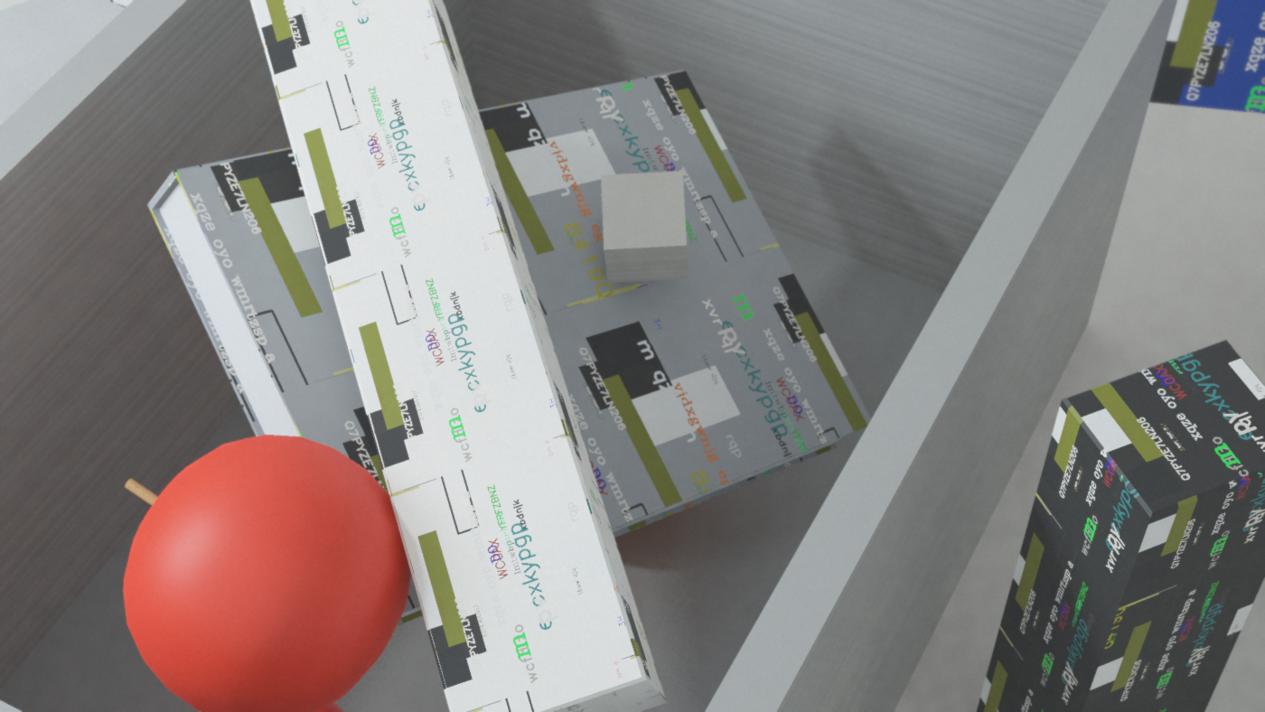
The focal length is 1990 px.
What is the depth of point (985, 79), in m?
0.645
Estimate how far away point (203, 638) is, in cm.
43.5
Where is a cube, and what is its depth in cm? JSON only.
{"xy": [644, 227], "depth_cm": 56.1}
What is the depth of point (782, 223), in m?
0.740
